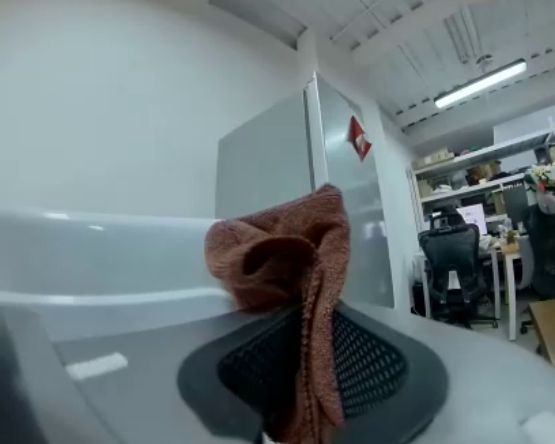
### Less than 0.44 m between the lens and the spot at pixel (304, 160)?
no

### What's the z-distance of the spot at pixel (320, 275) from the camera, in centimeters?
Close to 9.6 cm.

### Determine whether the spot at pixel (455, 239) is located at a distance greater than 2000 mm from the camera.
no

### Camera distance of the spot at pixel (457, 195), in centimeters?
Looks like 209.3 cm.

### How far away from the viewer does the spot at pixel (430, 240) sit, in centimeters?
Roughly 144.9 cm from the viewpoint.

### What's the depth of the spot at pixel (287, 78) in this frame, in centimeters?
142.5 cm from the camera.

